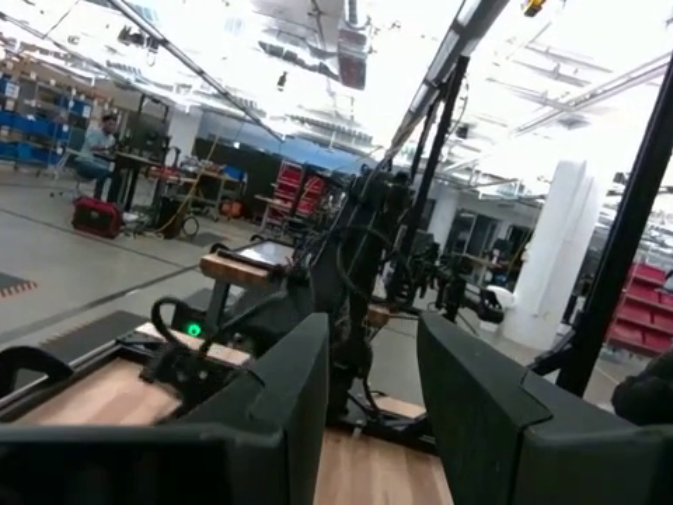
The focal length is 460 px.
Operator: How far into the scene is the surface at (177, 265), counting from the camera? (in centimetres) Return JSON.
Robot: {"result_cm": 480.6}
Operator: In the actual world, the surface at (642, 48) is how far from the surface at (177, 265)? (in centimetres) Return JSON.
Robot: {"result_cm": 450.7}
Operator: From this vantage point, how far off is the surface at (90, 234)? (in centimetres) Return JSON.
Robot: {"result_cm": 497.6}
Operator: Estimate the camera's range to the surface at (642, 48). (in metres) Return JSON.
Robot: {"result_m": 3.283}
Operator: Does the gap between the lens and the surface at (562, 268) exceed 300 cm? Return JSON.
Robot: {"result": true}
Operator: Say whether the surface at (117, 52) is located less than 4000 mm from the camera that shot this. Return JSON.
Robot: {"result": false}
